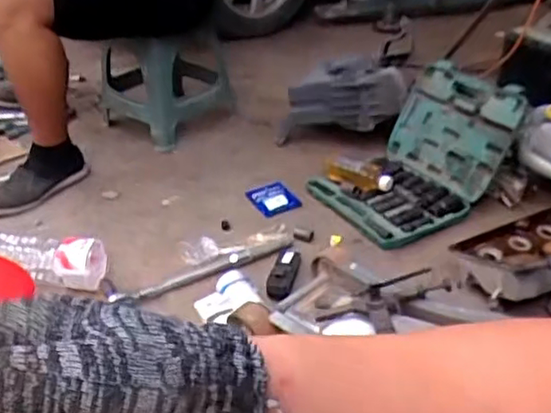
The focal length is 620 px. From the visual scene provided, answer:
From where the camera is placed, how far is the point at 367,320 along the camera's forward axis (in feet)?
3.268

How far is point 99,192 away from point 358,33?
1559 mm

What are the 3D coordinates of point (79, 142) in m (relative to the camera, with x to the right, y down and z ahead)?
(-0.527, -0.172, 1.672)

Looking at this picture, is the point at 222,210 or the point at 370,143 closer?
the point at 222,210

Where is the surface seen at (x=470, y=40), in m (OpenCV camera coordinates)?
(0.681, -0.580, 2.170)

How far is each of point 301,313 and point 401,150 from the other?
669mm

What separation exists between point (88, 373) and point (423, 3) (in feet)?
8.749

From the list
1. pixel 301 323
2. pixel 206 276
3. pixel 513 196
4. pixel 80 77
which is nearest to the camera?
pixel 301 323

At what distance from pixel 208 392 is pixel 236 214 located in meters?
1.161

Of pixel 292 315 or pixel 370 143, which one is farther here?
pixel 370 143

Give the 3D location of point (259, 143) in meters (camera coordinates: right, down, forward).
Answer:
(-0.043, -0.168, 1.666)

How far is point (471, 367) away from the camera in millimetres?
301

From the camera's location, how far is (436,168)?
1473 mm

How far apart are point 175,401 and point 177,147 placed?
152.4 cm

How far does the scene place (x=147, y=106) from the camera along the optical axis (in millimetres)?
1699

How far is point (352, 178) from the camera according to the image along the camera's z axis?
141.2cm

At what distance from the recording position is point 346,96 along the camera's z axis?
5.241 feet

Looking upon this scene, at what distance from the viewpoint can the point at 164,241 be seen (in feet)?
4.454

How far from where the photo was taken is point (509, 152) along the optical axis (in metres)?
1.401

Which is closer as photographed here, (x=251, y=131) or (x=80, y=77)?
(x=251, y=131)

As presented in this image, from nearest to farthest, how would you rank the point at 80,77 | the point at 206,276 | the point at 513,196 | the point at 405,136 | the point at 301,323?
the point at 301,323 → the point at 206,276 → the point at 513,196 → the point at 405,136 → the point at 80,77

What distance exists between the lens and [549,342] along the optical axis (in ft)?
1.085

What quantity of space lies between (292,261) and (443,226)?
34.5 cm
